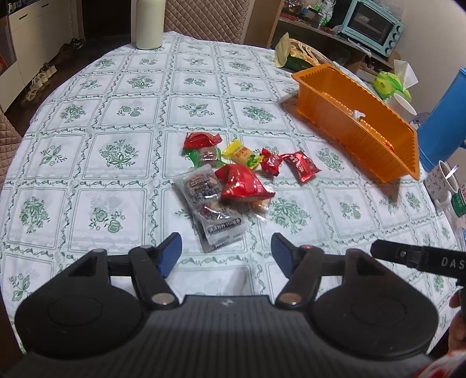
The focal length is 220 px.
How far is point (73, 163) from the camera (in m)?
0.224
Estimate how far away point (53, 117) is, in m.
0.259
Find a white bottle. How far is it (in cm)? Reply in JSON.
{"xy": [149, 11], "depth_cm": 34.4}
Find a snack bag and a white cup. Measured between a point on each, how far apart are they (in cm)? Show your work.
Snack bag: pixel (240, 154), depth ≈ 26.5 cm
White cup: pixel (397, 103), depth ≈ 38.4 cm
Offset in the image plane ≈ 43.3 cm
Depth offset = 38.4 − 26.5 = 11.9 cm
Straight-line distance = √(offset in the image plane² + depth offset²) = √(43.3² + 11.9²) = 44.9 cm
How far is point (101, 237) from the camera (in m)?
0.186
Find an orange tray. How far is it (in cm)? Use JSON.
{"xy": [316, 104], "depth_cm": 32.4}
